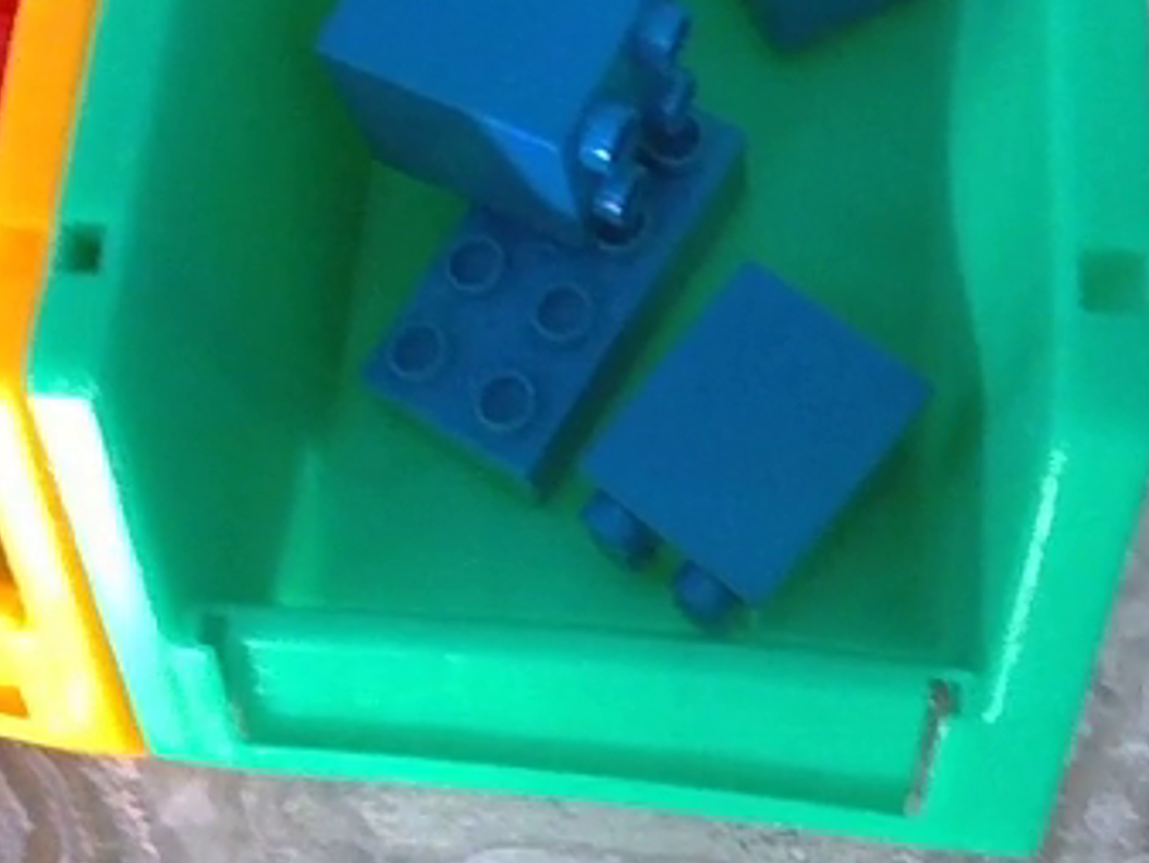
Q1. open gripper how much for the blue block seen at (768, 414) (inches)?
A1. 1.2

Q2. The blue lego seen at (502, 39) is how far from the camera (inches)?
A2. 6.8

